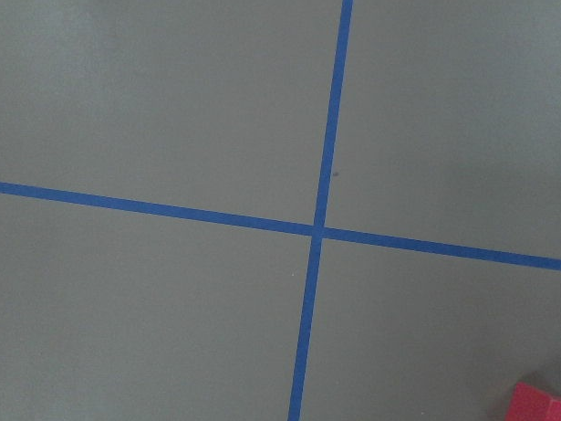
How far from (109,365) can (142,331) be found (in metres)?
0.042

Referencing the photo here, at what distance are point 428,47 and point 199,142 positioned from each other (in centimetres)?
23.6

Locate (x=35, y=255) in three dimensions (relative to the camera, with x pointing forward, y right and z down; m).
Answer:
(0.391, -0.226, 0.041)

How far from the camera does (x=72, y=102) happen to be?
0.402 meters

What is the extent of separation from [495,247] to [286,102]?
0.770 feet

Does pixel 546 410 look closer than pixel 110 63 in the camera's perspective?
Yes

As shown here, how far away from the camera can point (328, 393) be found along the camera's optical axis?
379mm

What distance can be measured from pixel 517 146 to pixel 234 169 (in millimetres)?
265

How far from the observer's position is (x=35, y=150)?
1.308 ft

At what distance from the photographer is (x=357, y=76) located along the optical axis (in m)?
0.401

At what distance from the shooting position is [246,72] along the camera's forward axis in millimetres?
402

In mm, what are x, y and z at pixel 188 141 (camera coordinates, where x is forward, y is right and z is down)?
(398, -86, -65)

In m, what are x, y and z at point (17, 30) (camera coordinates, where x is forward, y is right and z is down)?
(0.408, -0.254, -0.174)

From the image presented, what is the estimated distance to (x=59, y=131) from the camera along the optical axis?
15.74 inches

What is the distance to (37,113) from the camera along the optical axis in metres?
0.401

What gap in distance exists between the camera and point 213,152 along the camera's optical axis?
39.7 cm

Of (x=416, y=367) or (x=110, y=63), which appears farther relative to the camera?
(x=110, y=63)

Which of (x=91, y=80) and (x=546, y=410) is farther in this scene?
(x=91, y=80)

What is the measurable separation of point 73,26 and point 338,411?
0.437 metres

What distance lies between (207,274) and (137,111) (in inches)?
6.56

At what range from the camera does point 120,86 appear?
403mm
